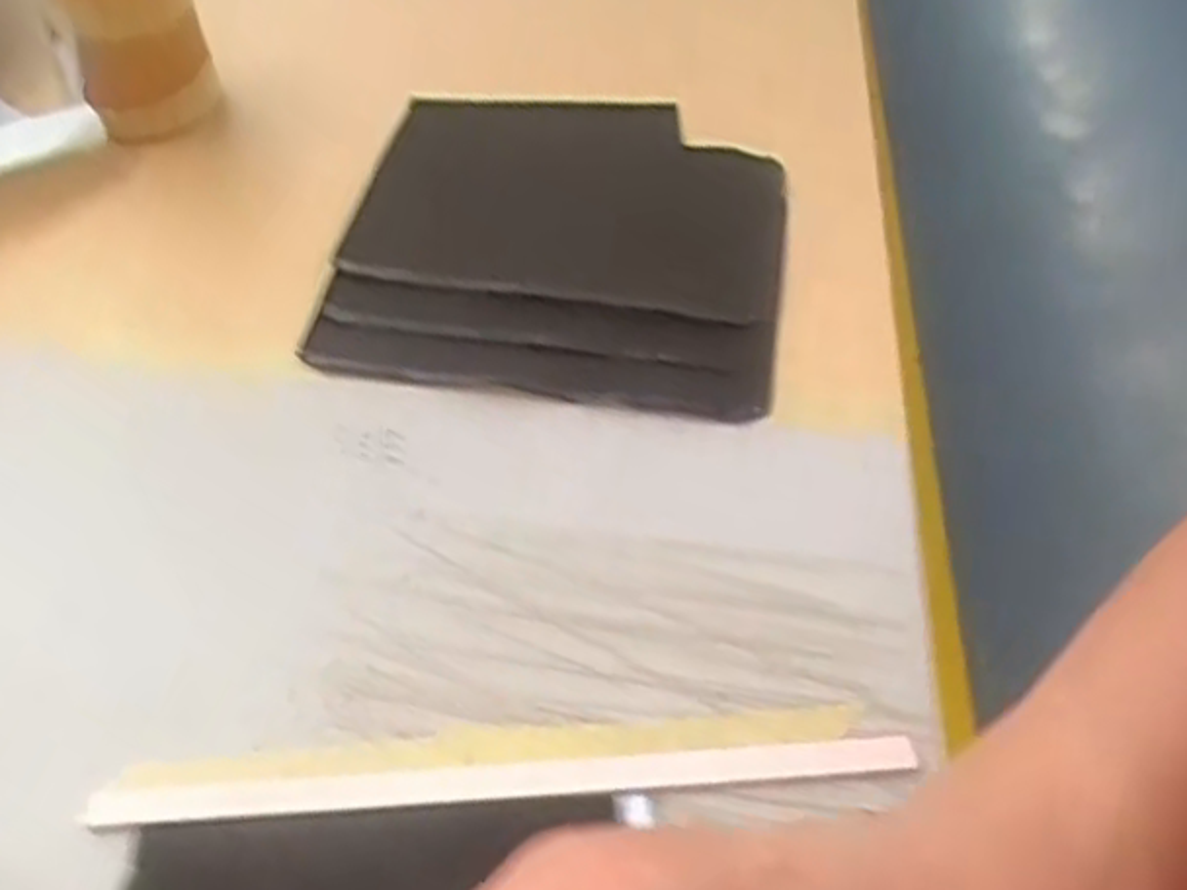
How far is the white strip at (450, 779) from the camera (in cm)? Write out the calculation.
Edge pixels: (83, 810), (916, 752)
Actual span ≈ 22.3 cm
Apparent span = √((916 - 83)² + (810 - 752)²) = 835 px
Focal length ≈ 1230 px
Depth = focal length × actual span / apparent span = 1230 × 22.3 / 835 = 32.8 cm
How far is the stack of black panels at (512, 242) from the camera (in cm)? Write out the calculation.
Edge pixels: (342, 236), (783, 288)
Actual span ≈ 17.8 cm
Apparent span = √((783 - 342)² + (288 - 236)²) = 444 px
Depth = focal length × actual span / apparent span = 1230 × 17.8 / 444 = 49.3 cm
